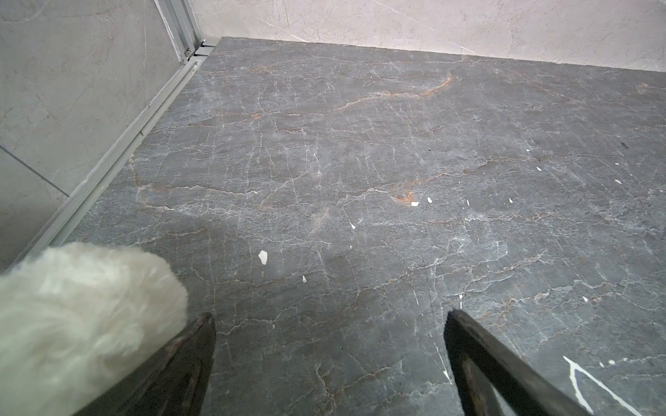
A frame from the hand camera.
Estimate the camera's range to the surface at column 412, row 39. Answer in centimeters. 37.2 centimeters
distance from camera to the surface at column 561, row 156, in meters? 0.240 meters
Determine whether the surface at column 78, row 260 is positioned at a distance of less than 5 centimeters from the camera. no
